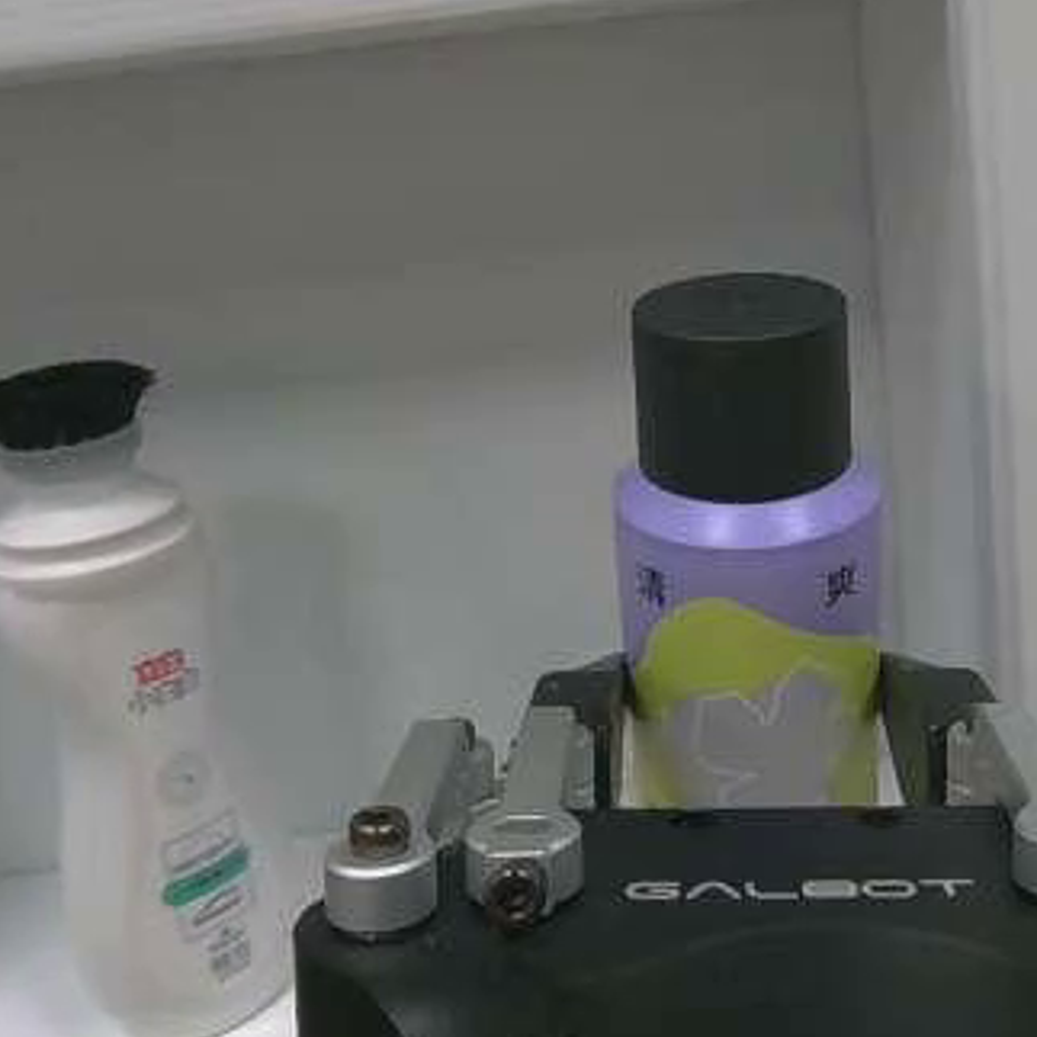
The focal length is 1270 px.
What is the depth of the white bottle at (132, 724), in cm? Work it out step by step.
Actual span ≈ 14.7 cm
Edges: (46, 367), (208, 1035)
Span in pixels = sqrt((208 - 46)^2 + (1035 - 367)^2) = 687 px
Distance = focal length * actual span / span in pixels = 1270 * 14.7 / 687 = 27.2 cm
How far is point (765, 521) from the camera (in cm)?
18.3
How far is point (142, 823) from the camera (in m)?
0.266
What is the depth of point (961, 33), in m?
0.203
